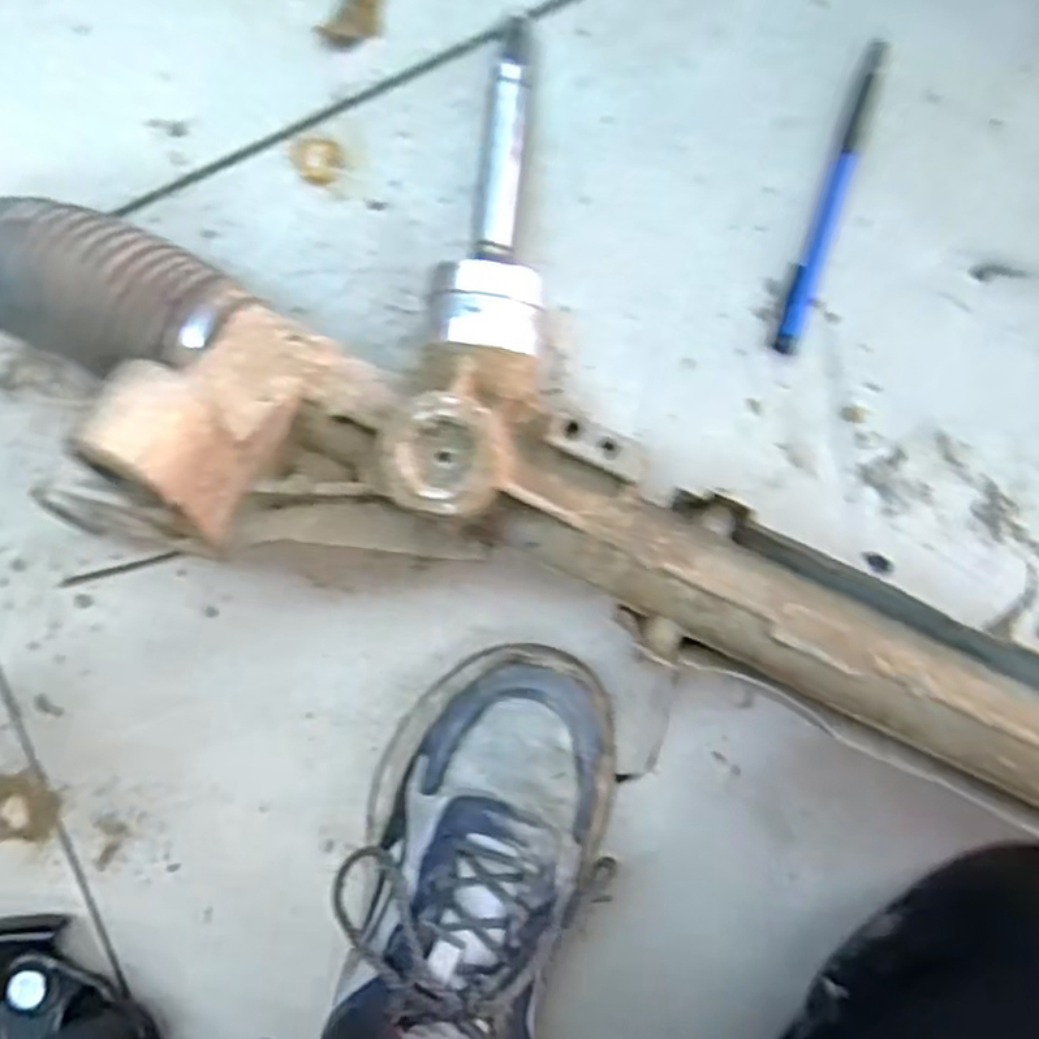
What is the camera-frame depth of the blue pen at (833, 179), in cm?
39.5
